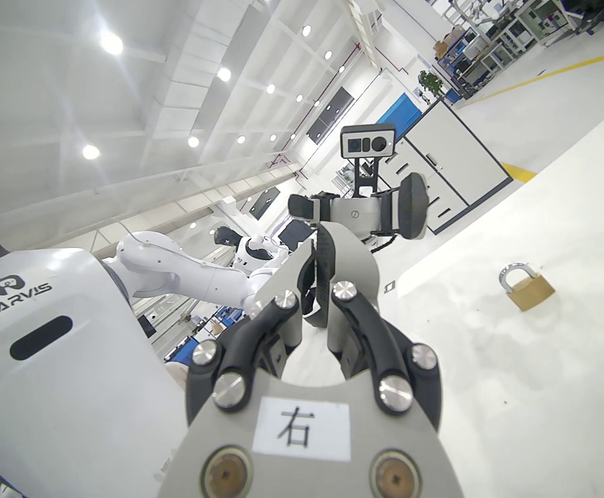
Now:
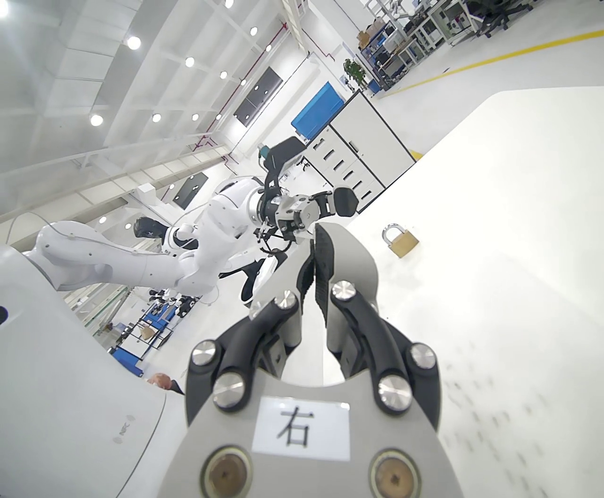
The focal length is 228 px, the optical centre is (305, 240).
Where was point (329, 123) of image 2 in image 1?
[404, 136]
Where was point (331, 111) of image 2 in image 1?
[407, 122]
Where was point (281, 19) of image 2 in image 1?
[354, 40]
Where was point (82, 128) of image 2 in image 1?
[182, 148]
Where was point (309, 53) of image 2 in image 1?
[382, 69]
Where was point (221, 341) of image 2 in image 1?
on the gripper
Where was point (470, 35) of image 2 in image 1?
[567, 33]
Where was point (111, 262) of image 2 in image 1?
[180, 272]
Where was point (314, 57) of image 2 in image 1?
[386, 73]
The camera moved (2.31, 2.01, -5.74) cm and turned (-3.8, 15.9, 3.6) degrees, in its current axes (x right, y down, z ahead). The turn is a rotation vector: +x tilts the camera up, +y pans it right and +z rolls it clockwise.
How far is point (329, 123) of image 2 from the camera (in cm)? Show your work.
Match in image 1: (404, 136)
Lens distortion: small
Corrected for the turn = (404, 136) rotated by (3.8, -15.9, -3.6) degrees = (331, 122)
Parallax in x = 331 - 329 = 2 px, too small to triangulate
Depth by eye: about 201.2 cm
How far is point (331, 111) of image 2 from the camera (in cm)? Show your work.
Match in image 1: (407, 122)
Lens distortion: small
Corrected for the turn = (407, 122) rotated by (3.8, -15.9, -3.6) degrees = (333, 108)
Parallax in y = 108 - 111 = -3 px, too small to triangulate
Depth by eye: about 199.1 cm
